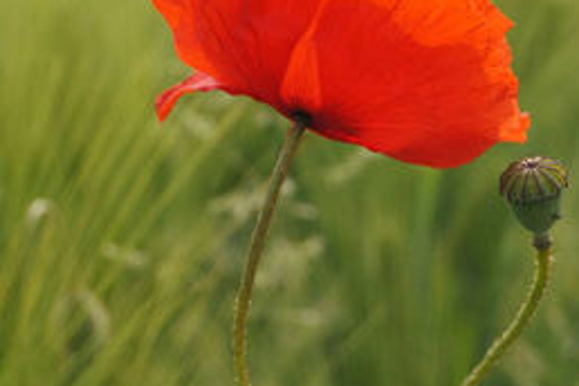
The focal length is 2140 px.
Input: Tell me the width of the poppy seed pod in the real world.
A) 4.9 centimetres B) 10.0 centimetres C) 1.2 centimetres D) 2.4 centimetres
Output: C
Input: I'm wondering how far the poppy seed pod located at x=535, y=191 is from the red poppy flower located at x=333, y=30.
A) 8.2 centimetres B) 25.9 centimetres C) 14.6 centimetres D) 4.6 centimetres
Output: D
